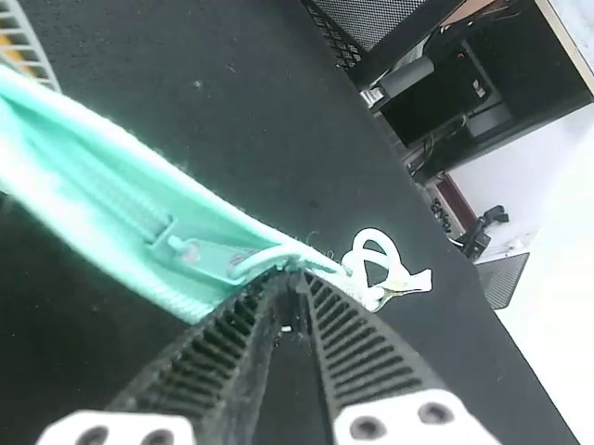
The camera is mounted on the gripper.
measured distance pixel (237, 358) to the zipper slider at (190, 249): 4.3 centimeters.
the zipper slider at (190, 249) camera depth: 13.1 centimeters.
measured depth of pixel (424, 395): 8.0 centimeters.
pixel (303, 212) distance from viewpoint: 35.1 centimeters.
straight-line distance pixel (424, 395) to pixel (229, 353): 4.4 centimeters.
pixel (237, 358) depth value: 9.9 centimeters.
